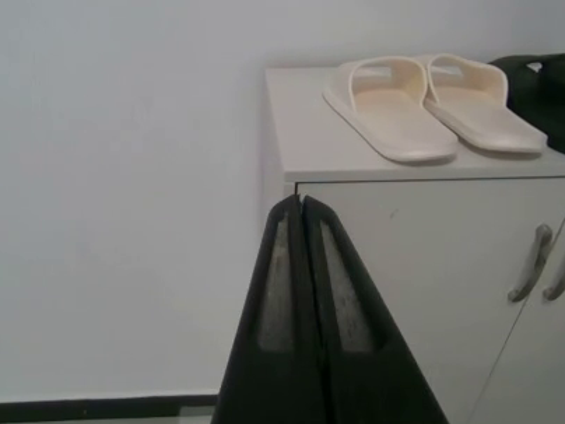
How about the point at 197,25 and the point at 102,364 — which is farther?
the point at 102,364

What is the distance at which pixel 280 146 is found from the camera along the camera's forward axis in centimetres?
36.9

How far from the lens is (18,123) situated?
559 millimetres

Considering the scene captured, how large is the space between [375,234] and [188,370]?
0.591 meters

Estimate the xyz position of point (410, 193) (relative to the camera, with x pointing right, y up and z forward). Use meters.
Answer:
(0.096, 0.013, 0.357)

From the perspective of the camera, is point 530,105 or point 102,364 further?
point 102,364

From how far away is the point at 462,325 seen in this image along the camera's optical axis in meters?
0.453

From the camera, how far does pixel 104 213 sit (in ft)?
2.089

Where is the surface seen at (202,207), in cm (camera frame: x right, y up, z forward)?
(-11.6, 0.5, 64.8)

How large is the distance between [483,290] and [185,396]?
643 millimetres

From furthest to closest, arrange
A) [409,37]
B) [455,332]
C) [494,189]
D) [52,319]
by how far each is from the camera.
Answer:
[52,319]
[409,37]
[455,332]
[494,189]

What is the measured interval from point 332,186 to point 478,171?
4.48 inches

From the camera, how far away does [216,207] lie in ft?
2.135

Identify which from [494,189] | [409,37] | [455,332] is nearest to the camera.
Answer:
[494,189]

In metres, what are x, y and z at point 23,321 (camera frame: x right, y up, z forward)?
(-0.427, -0.179, 0.725)

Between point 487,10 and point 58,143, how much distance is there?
1.809 feet

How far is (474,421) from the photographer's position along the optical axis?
564 mm

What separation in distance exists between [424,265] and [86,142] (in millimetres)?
437

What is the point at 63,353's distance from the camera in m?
0.775

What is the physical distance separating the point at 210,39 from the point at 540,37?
0.408m

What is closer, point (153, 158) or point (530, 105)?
point (530, 105)

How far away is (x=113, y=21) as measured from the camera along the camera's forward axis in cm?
51.5

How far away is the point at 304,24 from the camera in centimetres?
54.4
